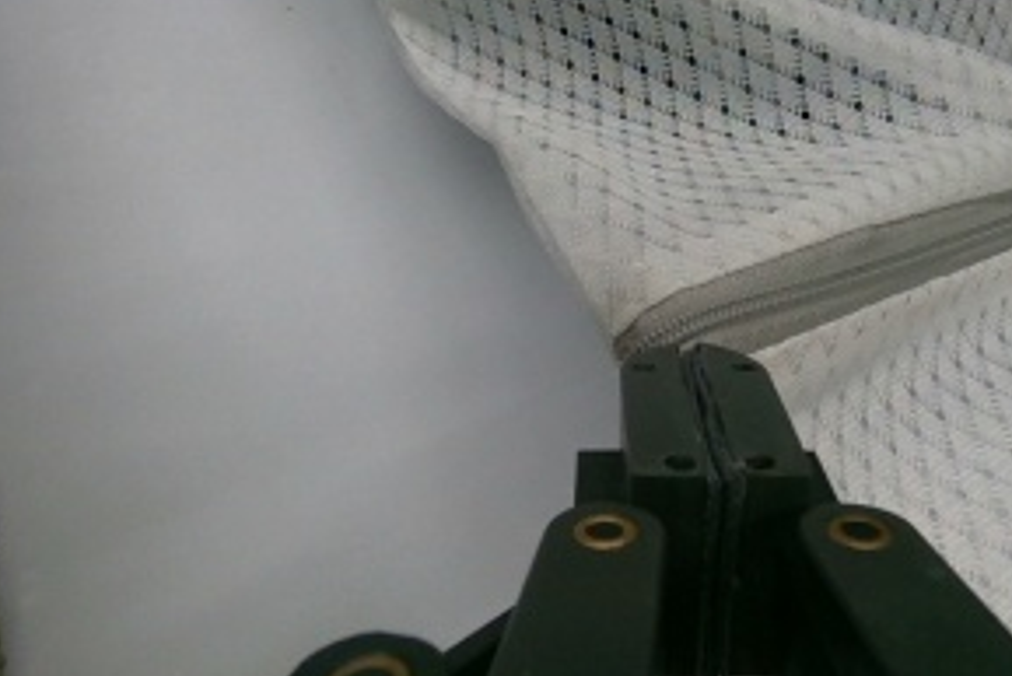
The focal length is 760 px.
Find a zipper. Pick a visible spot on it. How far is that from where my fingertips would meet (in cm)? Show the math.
Where the fingertips would meet: pixel (674, 418), depth ≈ 11.4 cm
Zipper: pixel (919, 246), depth ≈ 16.7 cm
Forward = object depth − fingertip depth = 16.7 − 11.4 = 5.3 cm
Right of the fingertips ≈ 5.8 cm
Down from the fingertips ≈ -3.4 cm
Straight-line distance = √(forward² + right² + down²) = √(5.3² + 5.8² + (-3.4)²) = 8.6 cm
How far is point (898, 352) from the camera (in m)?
0.156
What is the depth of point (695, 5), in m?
0.177
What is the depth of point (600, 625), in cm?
6.0
